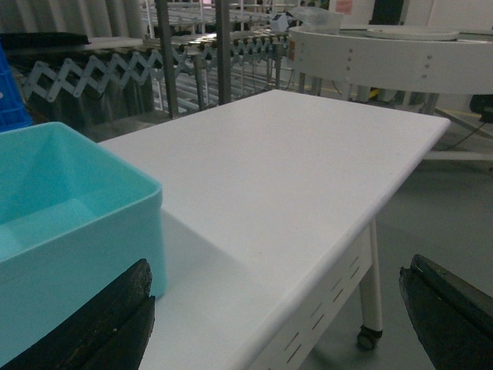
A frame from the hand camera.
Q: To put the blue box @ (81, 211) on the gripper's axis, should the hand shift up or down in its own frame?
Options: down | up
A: down
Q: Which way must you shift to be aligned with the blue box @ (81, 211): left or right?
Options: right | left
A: left
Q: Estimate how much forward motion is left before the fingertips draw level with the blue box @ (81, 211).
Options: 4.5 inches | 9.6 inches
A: 9.6 inches
